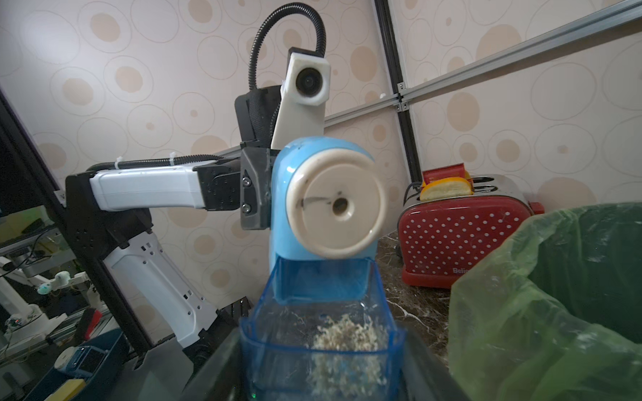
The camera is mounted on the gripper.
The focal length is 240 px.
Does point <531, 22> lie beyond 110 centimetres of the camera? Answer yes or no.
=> no
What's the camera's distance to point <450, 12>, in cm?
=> 62 centimetres
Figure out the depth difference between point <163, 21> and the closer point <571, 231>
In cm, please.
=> 36 centimetres
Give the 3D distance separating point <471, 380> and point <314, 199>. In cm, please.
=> 23 centimetres
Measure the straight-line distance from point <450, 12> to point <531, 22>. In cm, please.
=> 20 centimetres
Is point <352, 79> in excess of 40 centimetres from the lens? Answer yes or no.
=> yes
